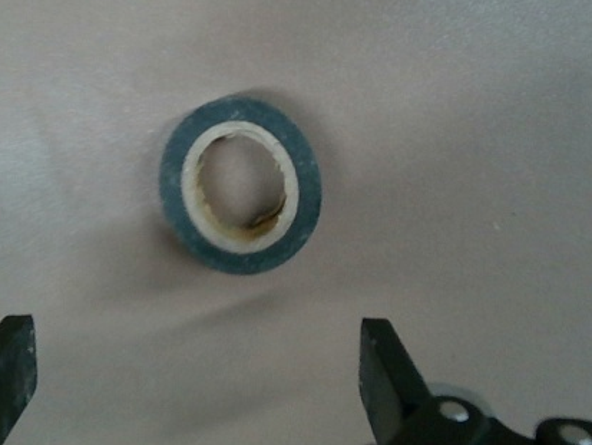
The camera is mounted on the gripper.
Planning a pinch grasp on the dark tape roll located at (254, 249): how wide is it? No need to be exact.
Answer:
It measures about 5 centimeters.
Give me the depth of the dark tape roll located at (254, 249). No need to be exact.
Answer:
About 17 centimeters.
